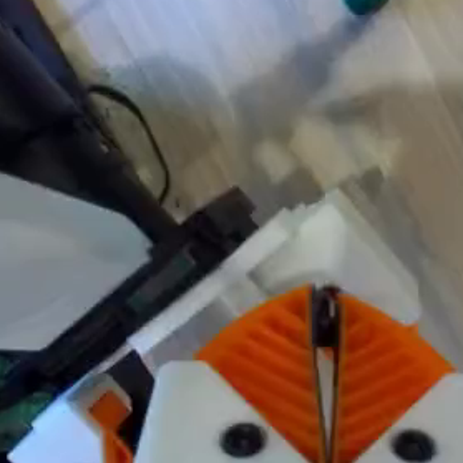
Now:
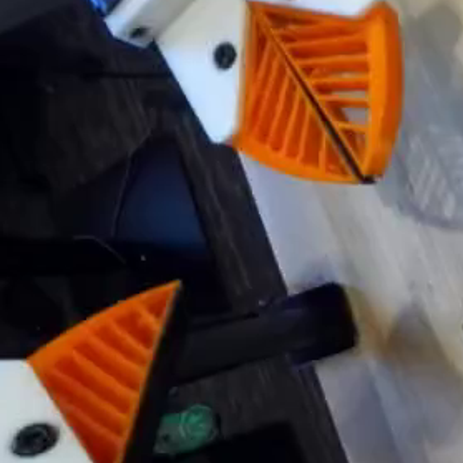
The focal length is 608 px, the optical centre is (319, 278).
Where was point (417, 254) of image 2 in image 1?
hidden
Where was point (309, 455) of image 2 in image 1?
hidden
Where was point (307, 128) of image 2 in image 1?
out of view
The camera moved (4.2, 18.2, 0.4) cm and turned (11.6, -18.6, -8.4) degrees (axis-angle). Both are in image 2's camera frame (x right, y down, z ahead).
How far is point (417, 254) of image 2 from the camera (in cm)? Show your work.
Match in image 1: hidden, so can't triangulate
Depth ≈ 38.1 cm
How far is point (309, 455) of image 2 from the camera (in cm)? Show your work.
Match in image 1: hidden, so can't triangulate
Depth ≈ 127.5 cm
